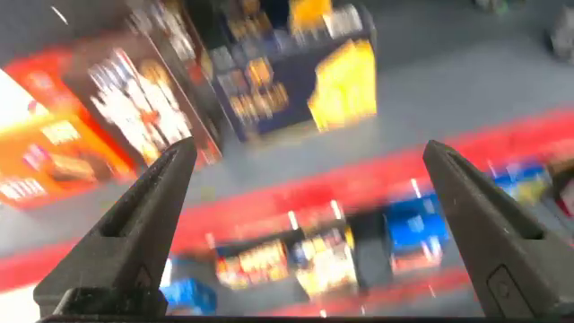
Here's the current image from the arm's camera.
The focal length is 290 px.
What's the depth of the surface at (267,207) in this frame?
30.7 cm
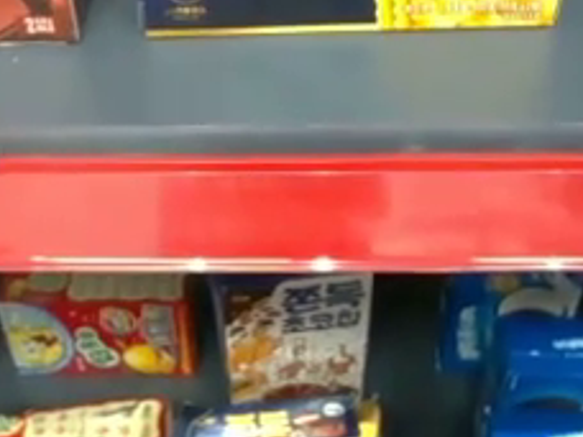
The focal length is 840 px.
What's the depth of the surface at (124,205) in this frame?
28.2 cm
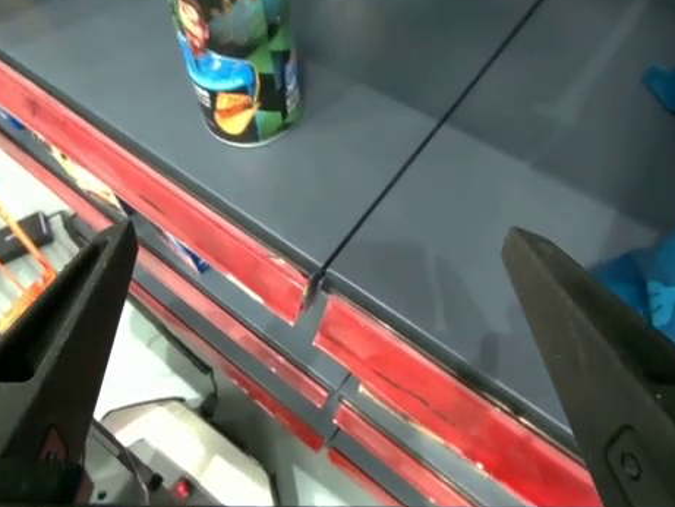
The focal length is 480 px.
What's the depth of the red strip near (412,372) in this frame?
26.2 cm
